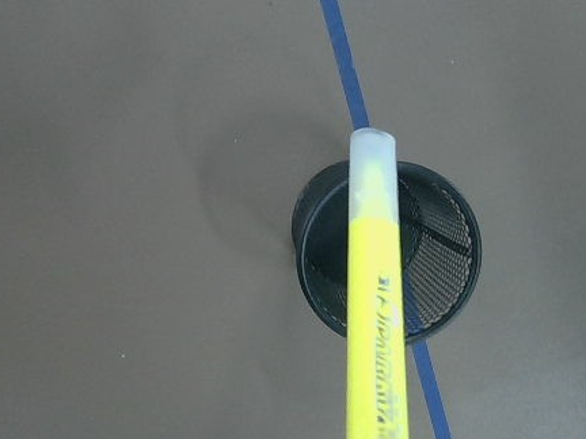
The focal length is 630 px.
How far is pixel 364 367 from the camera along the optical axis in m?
0.167

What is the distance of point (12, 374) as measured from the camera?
0.400 meters

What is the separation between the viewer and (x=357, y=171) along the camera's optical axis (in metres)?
0.201

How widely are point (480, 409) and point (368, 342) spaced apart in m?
0.291

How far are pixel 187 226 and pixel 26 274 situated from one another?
3.95 inches

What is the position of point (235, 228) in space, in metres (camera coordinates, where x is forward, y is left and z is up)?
(0.396, 0.036, -0.005)

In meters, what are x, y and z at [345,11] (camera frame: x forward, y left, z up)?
(0.383, -0.032, 0.128)

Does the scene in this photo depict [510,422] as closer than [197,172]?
No

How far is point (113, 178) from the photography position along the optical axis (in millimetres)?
388

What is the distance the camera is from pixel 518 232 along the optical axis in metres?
0.408

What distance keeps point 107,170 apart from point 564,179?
0.955 feet

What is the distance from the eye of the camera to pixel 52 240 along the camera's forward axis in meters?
0.391

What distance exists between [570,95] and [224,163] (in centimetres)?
22.7

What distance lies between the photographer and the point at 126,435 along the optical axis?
1.343ft

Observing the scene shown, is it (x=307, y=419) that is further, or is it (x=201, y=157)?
(x=307, y=419)

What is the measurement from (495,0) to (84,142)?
10.55 inches

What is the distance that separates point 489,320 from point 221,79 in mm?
233

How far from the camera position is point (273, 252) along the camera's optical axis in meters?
0.400

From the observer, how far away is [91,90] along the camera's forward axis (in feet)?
1.248

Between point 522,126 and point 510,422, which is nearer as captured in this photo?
point 522,126

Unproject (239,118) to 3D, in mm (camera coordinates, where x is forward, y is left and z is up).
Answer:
(388, 33, 62)
